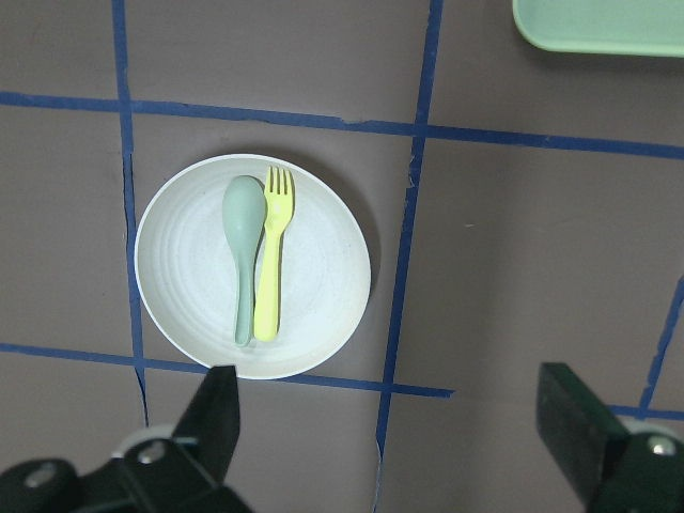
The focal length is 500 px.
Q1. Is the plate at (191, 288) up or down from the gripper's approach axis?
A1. down

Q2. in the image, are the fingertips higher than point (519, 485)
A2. yes

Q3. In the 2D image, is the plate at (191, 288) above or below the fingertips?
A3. above

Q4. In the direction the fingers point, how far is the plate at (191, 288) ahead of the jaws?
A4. ~28.2 cm

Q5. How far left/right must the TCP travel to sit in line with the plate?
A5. 16.0 cm to the left

